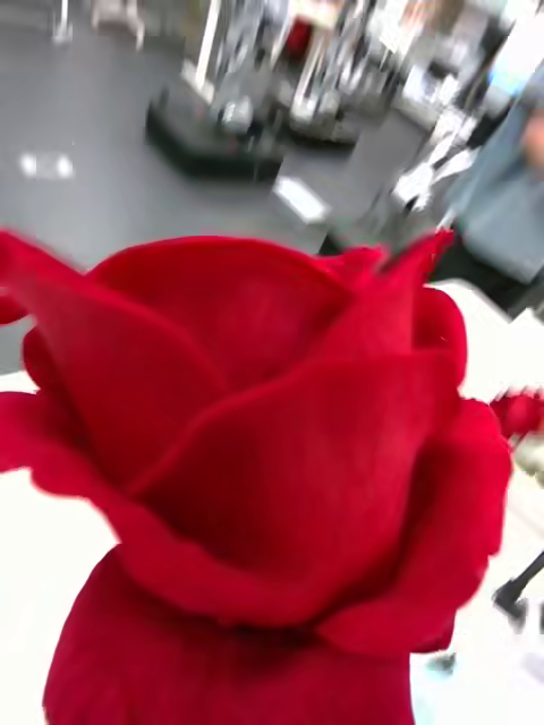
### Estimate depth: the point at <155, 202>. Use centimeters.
about 228 cm

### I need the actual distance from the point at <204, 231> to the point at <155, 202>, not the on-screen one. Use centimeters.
about 31 cm

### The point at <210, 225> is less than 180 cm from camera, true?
nope

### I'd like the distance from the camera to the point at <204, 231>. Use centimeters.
about 225 cm

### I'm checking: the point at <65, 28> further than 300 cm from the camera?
yep

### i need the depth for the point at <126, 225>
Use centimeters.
about 207 cm

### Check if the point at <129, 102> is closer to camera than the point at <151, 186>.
nope

